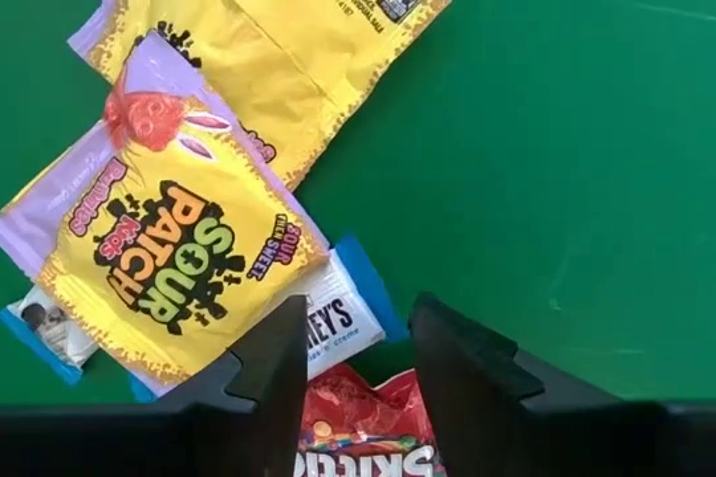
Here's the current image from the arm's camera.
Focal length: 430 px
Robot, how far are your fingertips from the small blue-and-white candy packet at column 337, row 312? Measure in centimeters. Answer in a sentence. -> The gap between the jaw tips and the small blue-and-white candy packet at column 337, row 312 is about 1.3 cm.
